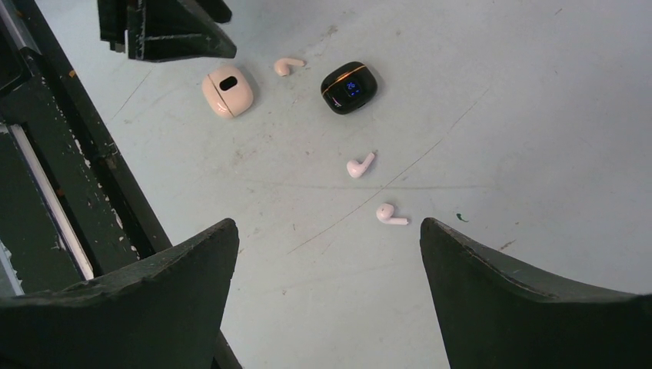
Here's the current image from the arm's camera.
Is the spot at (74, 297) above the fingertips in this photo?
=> No.
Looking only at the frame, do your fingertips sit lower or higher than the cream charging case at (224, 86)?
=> Lower.
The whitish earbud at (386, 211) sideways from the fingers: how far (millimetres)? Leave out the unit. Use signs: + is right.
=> +55
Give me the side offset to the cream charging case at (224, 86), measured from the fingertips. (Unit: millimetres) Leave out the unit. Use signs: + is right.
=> -104
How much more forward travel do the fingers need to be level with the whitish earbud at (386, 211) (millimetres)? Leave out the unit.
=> 98
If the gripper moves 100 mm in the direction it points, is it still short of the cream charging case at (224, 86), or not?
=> Yes.
